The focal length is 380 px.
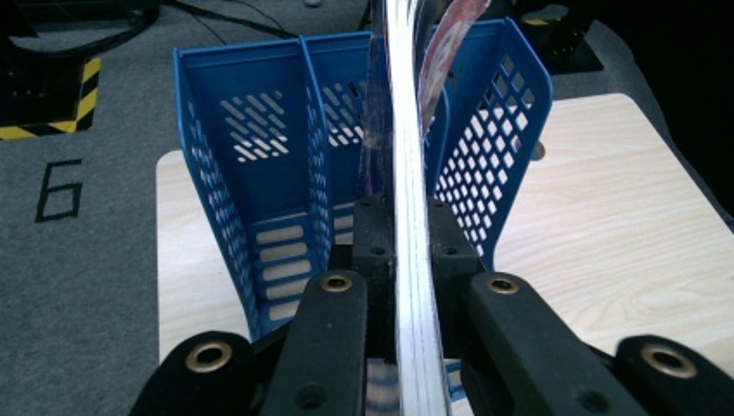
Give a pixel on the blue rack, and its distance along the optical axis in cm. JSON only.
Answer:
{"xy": [262, 165], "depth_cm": 38.4}

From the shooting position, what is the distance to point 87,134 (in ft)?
4.07

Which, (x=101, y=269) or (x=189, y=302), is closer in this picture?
(x=189, y=302)

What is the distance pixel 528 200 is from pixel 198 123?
457 millimetres

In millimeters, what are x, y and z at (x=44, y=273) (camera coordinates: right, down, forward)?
(-888, 178, 1026)

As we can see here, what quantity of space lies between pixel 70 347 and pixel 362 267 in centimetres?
119.9

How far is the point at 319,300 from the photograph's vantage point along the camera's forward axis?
0.07 meters

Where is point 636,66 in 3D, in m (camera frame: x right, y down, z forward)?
(1.145, -0.600, 1.583)

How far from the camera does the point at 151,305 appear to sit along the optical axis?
1016 mm

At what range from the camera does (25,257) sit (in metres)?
1.04

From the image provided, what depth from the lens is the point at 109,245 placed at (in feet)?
3.54

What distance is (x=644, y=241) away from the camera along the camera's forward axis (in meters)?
0.54

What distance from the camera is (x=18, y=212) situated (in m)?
1.09

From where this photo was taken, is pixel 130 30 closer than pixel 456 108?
No

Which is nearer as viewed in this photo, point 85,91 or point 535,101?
point 535,101

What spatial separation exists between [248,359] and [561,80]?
1.74 metres

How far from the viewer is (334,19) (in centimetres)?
165.0

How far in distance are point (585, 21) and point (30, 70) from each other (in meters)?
2.02
